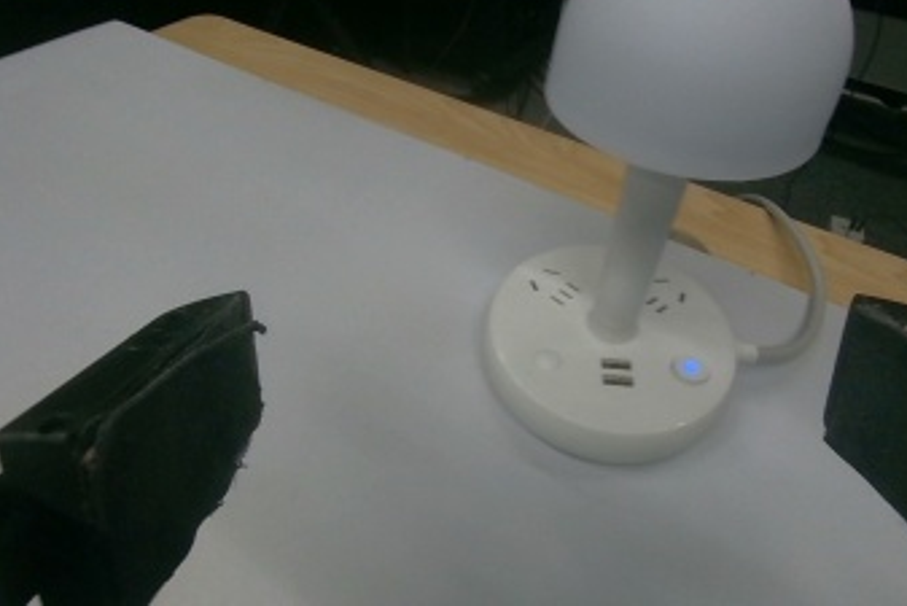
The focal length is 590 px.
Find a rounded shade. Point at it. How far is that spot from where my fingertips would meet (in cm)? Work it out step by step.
Where the fingertips would meet: at (527, 316), depth ≈ 11.2 cm
Rounded shade: at (706, 44), depth ≈ 15.1 cm
Ahead = object depth - fingertip depth = 15.1 - 11.2 = 3.9 cm
Right of the fingertips ≈ 4.9 cm
Down from the fingertips ≈ -6.8 cm
Distance = √(ahead² + right² + down²) = √(3.9² + 4.9² + (-6.8)²) = 9.2 cm
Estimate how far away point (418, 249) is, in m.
0.348
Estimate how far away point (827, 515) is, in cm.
24.5
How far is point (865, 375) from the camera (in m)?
0.079
